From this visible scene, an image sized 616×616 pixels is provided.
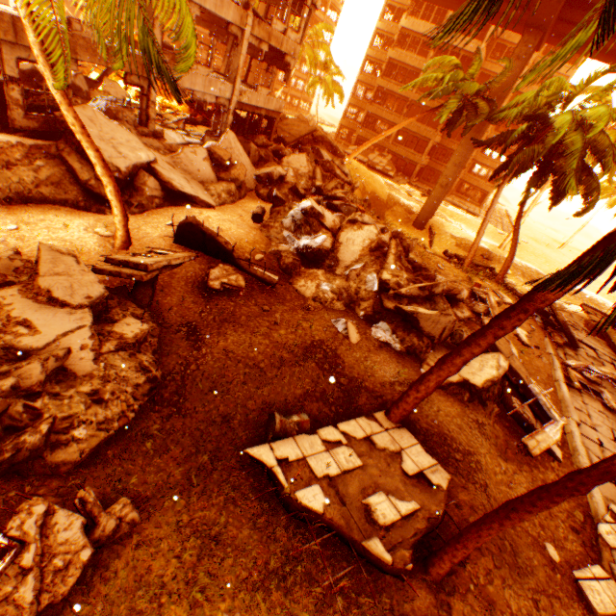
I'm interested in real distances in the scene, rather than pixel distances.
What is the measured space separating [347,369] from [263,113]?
59.1 ft

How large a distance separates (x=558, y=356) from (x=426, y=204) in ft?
63.2

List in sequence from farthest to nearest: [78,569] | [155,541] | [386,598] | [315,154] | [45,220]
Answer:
1. [315,154]
2. [45,220]
3. [386,598]
4. [155,541]
5. [78,569]

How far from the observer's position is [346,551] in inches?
208

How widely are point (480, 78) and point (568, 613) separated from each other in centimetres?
5844

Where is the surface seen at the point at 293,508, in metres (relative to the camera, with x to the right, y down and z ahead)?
(-0.26, 3.55, 5.44)

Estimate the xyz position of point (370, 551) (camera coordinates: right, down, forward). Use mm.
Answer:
(993, 3902, 4926)

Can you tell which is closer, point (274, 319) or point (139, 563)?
point (139, 563)

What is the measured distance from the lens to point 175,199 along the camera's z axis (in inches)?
477

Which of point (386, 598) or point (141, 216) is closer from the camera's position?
point (386, 598)

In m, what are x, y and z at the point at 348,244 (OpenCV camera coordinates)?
(1.75, -2.69, 13.14)

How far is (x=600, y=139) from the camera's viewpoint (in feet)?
56.0

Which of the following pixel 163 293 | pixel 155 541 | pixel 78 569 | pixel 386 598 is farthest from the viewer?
pixel 163 293

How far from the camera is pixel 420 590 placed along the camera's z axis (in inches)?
204

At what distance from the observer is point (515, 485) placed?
26.3ft

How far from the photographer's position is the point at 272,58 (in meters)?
20.1

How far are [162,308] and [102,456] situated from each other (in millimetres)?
4009

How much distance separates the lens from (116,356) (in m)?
6.49

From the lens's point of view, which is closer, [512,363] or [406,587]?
[406,587]

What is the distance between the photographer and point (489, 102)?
21141 mm

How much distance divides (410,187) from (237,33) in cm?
3083

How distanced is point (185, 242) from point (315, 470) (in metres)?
7.91

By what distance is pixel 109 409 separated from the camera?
581 cm
